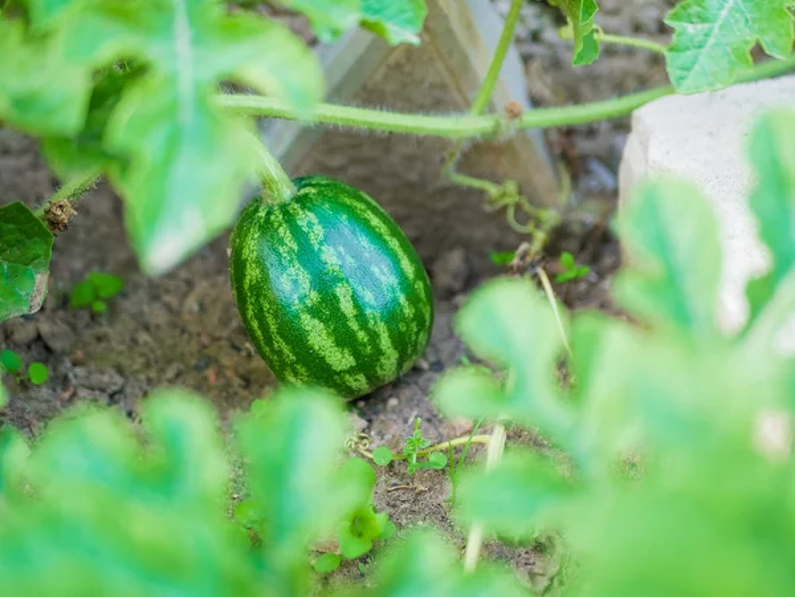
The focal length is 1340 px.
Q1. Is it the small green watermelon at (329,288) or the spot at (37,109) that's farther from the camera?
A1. small green watermelon at (329,288)

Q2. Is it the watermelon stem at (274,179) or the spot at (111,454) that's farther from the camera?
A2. watermelon stem at (274,179)

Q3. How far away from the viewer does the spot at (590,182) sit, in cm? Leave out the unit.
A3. 106.0

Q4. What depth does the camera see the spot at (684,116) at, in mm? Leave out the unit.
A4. 816

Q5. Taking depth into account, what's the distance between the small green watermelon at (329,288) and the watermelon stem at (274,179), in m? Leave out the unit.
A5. 0.078

